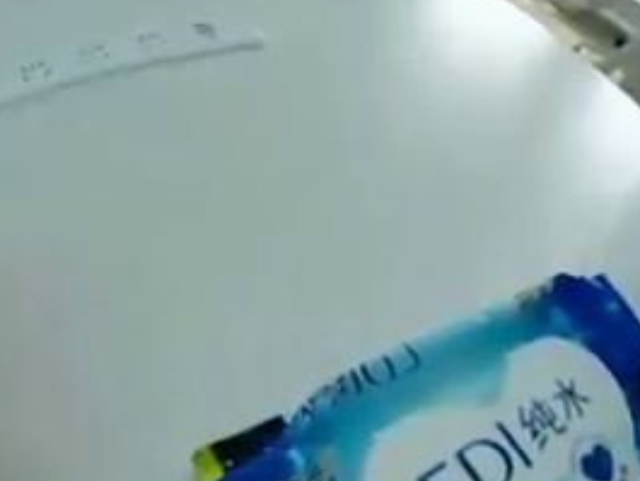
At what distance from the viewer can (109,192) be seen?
0.773 ft

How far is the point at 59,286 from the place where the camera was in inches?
7.69

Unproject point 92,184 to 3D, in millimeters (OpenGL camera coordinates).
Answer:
(-111, 32, -236)

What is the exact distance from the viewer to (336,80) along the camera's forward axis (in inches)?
13.73

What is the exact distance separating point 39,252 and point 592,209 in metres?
0.34

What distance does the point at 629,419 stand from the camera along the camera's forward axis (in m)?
0.15

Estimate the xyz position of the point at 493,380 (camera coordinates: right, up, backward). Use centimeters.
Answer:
(5.6, -4.3, -15.2)

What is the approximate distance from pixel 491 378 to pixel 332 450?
6.1cm

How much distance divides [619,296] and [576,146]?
0.25 m

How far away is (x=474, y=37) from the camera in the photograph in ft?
1.60

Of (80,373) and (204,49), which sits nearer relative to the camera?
(80,373)

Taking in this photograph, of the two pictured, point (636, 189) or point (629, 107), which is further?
point (629, 107)

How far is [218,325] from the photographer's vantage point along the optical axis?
20.0cm

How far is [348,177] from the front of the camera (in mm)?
279

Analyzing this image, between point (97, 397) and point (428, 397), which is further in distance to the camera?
point (97, 397)

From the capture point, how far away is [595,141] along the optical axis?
16.23 inches

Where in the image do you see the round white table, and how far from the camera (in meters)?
[274, 194], 0.257 meters

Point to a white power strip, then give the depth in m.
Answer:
(56, 73), 0.296 m

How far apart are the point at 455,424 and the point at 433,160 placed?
0.20 meters
